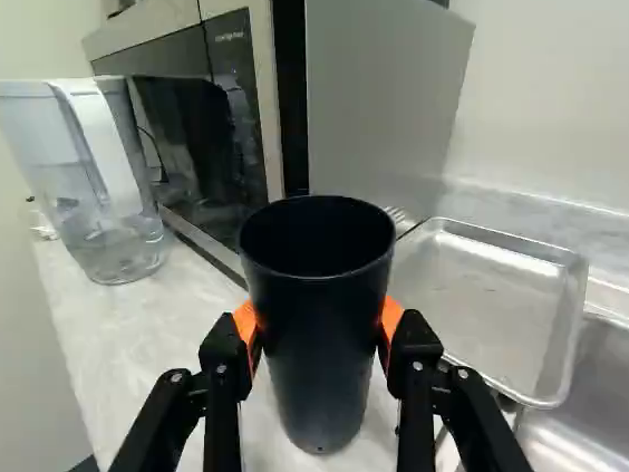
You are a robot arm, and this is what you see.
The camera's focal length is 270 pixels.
Next, the distance between the point at (119, 224) and the black cup at (318, 354).
1: 0.177m
2: 0.361m
Answer: 2
Find the distance between the point at (66, 44) and the metal tray at (485, 297).
1: 0.889m
2: 1.569m
Answer: 1
How far into the scene is the black cup at (318, 354), counting from the camera?
1: 0.119m
2: 0.080m
Answer: 1
Distance of the metal tray at (485, 297) from the lens?
1: 0.183m
2: 0.351m
Answer: 2
What's the additional depth of the point at (562, 224) compared with the point at (119, 224)?
1: 0.059m
2: 0.084m
3: 0.120m
Answer: 1
